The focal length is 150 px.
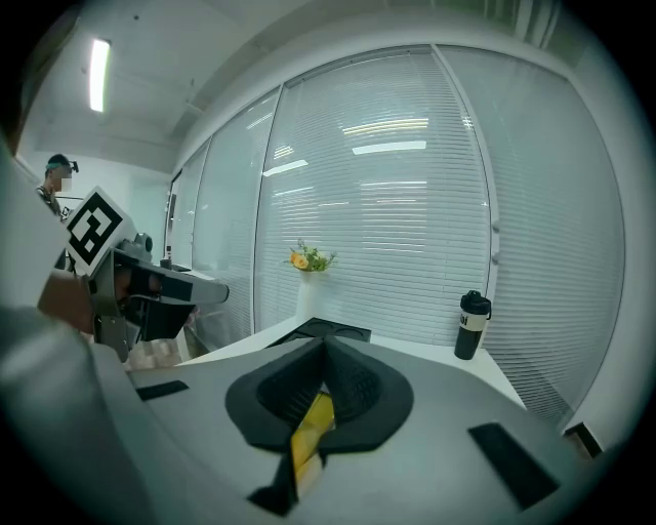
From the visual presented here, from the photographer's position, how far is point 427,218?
0.487 metres

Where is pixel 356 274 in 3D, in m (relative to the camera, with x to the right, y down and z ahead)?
(0.111, 0.057, 0.604)

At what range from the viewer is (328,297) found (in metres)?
0.656

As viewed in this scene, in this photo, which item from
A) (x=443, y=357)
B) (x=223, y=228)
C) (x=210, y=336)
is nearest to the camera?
(x=443, y=357)

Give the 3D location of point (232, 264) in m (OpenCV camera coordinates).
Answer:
(-0.663, 0.029, 0.970)

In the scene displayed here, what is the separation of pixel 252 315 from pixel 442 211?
1066mm

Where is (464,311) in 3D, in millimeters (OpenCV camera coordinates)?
(408, 153, 361)

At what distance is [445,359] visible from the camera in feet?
1.174

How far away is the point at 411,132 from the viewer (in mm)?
491

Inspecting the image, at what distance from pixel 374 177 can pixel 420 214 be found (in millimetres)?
234

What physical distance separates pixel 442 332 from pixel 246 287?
3.377 feet

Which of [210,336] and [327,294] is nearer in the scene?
[327,294]

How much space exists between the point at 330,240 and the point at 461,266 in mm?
510

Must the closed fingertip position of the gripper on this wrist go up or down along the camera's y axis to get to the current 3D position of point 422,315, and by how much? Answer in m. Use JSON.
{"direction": "down", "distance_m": 0.147}

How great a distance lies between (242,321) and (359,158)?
1173mm

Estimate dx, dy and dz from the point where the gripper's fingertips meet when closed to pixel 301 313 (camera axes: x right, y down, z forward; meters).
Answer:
(-0.090, 0.144, 0.442)

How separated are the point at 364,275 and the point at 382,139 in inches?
22.95

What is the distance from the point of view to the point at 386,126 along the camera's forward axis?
533 mm

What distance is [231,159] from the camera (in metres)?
1.041

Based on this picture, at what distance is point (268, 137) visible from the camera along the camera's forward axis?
833 mm

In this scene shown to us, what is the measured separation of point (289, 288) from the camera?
2.463 feet

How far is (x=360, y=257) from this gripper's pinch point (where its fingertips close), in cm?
51.2

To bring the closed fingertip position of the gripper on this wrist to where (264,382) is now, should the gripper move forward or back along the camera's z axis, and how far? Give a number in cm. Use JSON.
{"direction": "back", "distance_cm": 5.9}

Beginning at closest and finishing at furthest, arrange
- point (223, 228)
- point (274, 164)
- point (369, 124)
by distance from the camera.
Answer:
point (369, 124), point (274, 164), point (223, 228)

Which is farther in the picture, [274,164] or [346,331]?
[274,164]

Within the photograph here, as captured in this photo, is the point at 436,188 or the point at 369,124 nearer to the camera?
the point at 436,188

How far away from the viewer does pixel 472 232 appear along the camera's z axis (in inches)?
16.42
